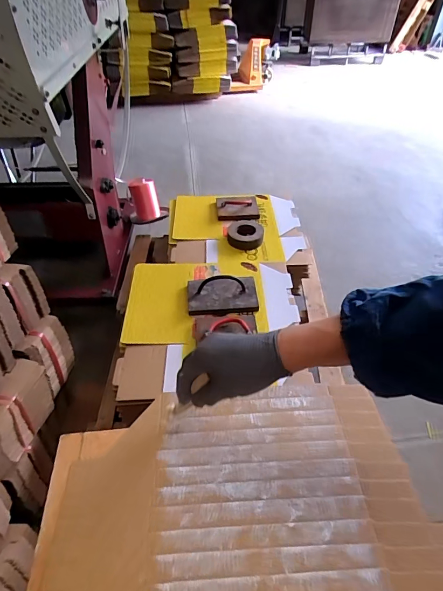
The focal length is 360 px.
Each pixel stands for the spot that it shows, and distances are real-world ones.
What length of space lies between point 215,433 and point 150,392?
57.4 centimetres

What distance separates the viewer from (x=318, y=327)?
13.82 inches

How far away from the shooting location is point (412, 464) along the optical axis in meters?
1.26

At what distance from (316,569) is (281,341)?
9.79 inches

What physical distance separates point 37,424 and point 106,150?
1.22m

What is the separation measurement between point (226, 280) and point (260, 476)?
878 mm

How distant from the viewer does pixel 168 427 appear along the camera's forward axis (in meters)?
0.51

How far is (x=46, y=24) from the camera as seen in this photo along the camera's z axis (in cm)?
106.7

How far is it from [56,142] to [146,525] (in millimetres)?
1137

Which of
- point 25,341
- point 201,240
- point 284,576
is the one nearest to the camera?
point 284,576

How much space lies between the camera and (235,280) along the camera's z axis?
4.117 ft

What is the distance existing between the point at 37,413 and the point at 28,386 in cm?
9.9

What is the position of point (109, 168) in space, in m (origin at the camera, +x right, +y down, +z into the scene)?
(-0.522, -0.589, 1.656)

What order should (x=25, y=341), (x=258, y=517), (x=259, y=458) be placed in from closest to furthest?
(x=258, y=517) → (x=259, y=458) → (x=25, y=341)

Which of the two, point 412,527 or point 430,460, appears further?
point 430,460

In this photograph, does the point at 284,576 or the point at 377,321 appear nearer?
the point at 377,321

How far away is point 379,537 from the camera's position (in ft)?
1.31

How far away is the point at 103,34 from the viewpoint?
1584mm

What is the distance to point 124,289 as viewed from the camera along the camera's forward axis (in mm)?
1605

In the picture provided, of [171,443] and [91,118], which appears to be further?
[91,118]

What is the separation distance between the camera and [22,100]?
1.02 m

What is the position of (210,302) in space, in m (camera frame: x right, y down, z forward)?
(-0.038, 0.025, 1.234)

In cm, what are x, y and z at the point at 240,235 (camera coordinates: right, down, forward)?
(8.3, -25.9, 154.9)
